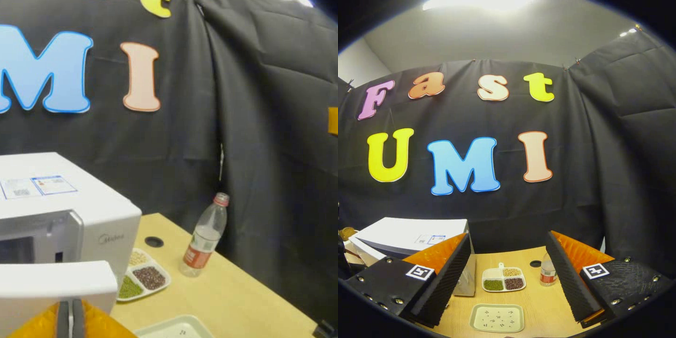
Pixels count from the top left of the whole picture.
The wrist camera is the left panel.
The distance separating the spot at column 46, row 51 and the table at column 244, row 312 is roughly 893 millimeters.
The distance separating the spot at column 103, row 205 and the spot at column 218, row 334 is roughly 395 millimeters.
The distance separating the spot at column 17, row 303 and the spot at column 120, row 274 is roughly 200 millimeters.
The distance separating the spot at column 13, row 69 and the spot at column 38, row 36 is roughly 145 millimeters.
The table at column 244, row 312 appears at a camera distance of 439 millimeters.
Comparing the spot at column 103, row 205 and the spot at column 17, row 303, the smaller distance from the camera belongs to the spot at column 17, row 303.
